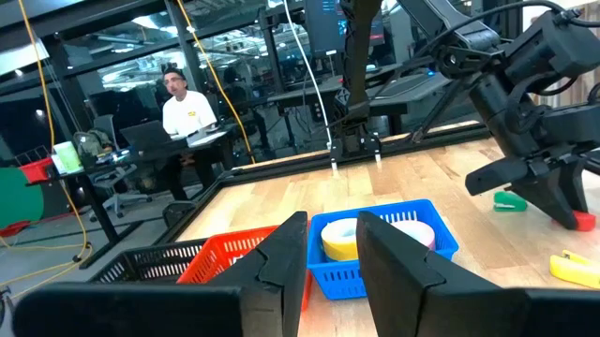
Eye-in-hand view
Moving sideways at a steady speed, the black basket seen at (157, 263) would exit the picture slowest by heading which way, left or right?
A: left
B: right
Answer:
B
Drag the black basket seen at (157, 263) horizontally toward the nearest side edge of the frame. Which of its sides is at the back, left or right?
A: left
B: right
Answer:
B
